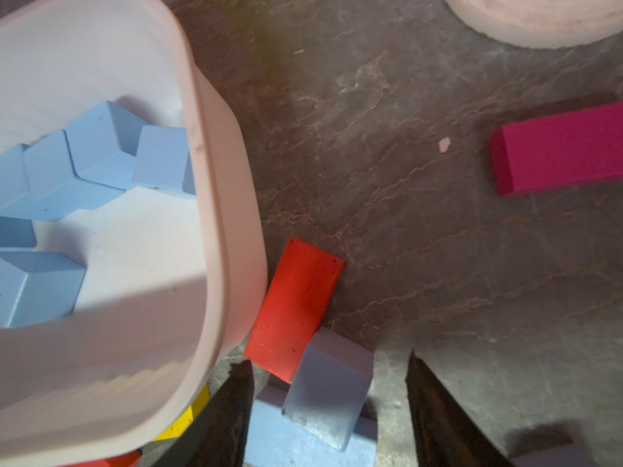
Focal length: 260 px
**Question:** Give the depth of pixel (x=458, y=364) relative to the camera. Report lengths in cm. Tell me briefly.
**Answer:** 12.1 cm, roughly.

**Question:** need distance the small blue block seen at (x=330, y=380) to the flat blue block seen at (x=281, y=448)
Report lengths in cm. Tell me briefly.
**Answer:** Somewhere around 4.8 cm.

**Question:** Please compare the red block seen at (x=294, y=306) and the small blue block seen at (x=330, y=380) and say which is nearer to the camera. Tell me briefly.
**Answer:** The small blue block, I think.

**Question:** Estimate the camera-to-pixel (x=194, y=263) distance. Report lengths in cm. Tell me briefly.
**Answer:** Looks like 15.7 cm.

